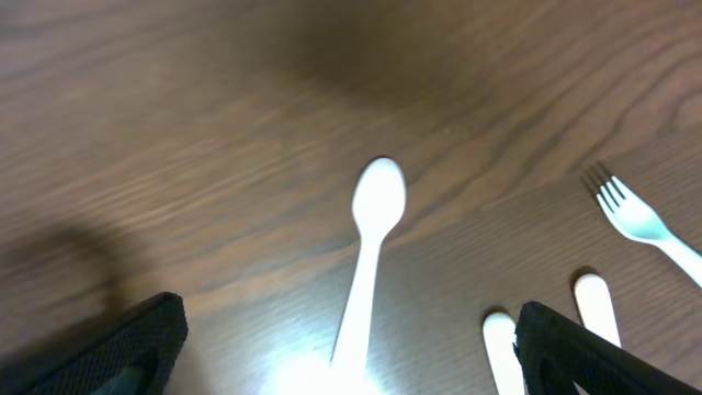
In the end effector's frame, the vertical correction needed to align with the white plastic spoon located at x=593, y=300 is 9.7 cm down.
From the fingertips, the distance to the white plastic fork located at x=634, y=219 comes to 24.7 cm.
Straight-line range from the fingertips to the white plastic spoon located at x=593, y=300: 23.2 cm.
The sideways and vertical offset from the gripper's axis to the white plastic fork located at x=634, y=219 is 19.6 cm right and 4.5 cm down.
